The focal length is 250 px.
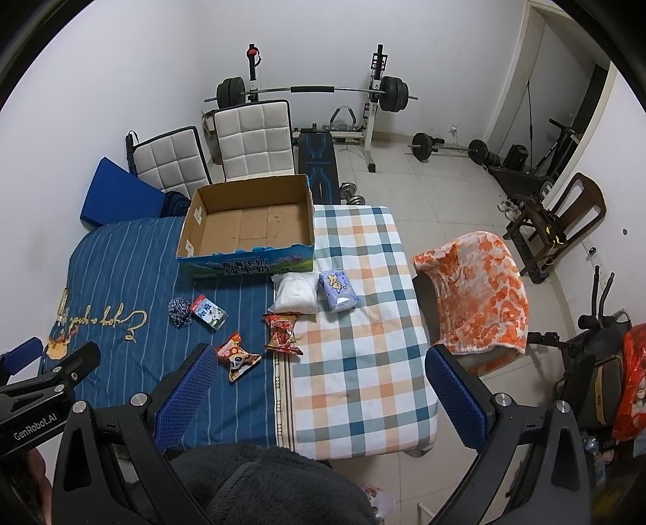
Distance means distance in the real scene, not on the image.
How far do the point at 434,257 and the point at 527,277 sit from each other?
4.928 ft

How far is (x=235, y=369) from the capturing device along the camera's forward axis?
460mm

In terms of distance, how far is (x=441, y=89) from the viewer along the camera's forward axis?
5.466 ft

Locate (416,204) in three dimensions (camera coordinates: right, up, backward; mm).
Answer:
(740, 525, -1770)

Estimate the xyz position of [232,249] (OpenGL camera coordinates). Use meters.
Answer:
(-0.234, 0.063, -0.639)

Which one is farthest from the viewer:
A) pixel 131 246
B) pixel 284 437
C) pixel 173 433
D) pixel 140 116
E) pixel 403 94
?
pixel 403 94

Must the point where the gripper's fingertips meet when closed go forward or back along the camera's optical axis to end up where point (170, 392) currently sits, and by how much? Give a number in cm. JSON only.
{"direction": "back", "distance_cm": 5.5}

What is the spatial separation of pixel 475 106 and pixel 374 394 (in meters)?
2.795

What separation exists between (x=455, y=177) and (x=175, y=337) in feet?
8.136

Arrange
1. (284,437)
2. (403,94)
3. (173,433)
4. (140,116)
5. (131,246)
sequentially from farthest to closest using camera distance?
(403,94) > (140,116) > (131,246) > (284,437) > (173,433)

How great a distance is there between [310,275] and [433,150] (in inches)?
94.37

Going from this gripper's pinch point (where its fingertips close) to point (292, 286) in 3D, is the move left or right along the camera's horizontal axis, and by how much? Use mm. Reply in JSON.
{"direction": "left", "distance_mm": 59}

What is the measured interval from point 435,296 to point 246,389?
2.159 ft

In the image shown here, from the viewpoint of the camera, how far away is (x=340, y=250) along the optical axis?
0.640m

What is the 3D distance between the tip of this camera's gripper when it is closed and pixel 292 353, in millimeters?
374

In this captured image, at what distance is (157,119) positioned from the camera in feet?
3.358

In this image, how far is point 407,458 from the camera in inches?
35.63

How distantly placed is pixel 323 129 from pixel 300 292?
2018 mm

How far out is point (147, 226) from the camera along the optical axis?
66.9 cm

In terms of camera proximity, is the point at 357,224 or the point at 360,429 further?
the point at 357,224

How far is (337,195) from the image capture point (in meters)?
1.589

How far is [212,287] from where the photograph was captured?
58.1 cm

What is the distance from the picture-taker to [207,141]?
6.009 feet

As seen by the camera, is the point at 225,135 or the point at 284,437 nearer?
the point at 284,437

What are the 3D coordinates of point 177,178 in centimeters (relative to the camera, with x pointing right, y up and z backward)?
(-70.7, 47.2, -103.1)

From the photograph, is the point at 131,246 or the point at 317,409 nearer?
the point at 317,409

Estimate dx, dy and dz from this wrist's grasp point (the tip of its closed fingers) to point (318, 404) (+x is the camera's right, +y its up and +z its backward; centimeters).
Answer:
(-0.3, -22.8, -32.6)
